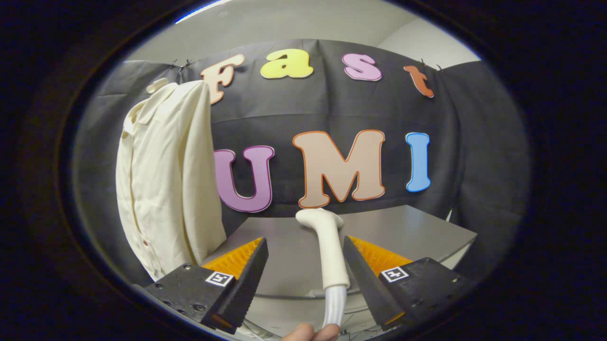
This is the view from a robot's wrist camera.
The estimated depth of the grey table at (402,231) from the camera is 11.0 inches.
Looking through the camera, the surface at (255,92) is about 20.3 inches away.
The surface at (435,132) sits 21.3 inches from the camera.
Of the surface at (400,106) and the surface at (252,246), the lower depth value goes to the surface at (252,246).
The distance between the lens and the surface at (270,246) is 10.7 inches.
